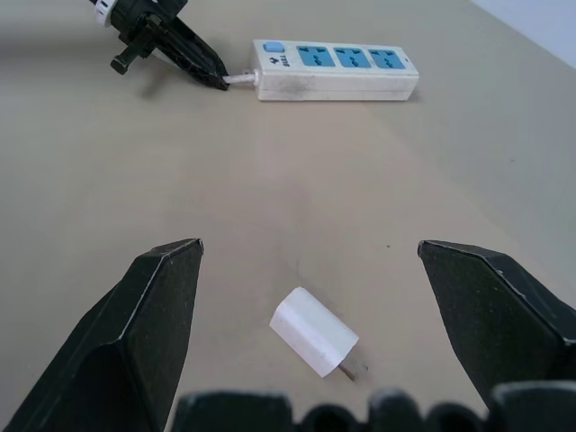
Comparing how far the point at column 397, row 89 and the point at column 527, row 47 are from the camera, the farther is the point at column 527, row 47.
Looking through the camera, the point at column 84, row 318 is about 6 cm away.
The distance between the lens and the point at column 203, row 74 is 34 cm.
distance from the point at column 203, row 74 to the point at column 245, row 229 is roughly 17 cm
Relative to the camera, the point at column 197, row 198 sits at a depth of 28 cm.
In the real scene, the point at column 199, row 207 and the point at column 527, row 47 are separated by 59 cm, point to point.
